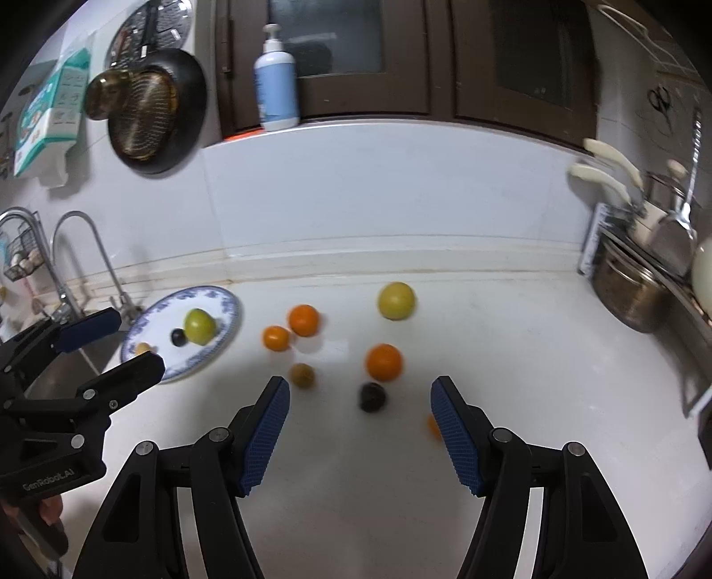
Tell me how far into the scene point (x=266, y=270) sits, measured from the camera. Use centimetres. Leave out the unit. 45.6
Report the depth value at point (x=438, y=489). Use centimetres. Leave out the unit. 19.1
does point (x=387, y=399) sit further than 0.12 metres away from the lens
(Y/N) Y
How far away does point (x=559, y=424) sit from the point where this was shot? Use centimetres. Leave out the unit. 21.9
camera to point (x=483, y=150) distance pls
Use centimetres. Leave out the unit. 34.4
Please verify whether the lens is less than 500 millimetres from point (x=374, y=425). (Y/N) Y
